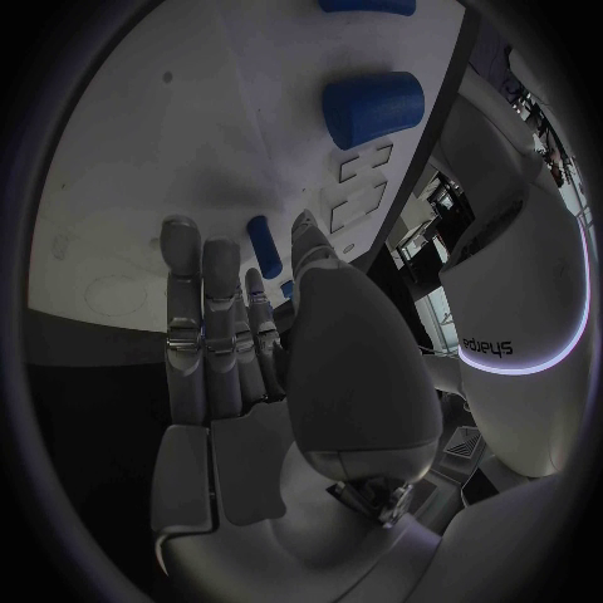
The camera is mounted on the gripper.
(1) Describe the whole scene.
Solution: A wide, round fisheye view shows a robot hand in front of a pale tabletop with several blue cylindrical objects. Part of a robot's body with a glowing light strip is on the right, and the edges of the image are dark.
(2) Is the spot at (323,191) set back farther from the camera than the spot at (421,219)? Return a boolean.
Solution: False
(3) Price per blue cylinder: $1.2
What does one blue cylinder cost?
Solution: $1.2
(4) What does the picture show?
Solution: A grey robotic hand reaches toward a pale table with blue cylinders on it.
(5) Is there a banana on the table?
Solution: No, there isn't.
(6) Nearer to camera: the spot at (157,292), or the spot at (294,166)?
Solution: spot at (294,166)
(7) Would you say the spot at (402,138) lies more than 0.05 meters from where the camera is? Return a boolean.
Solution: True
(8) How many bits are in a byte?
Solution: Eight bits.
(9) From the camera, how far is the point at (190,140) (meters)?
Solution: 0.052
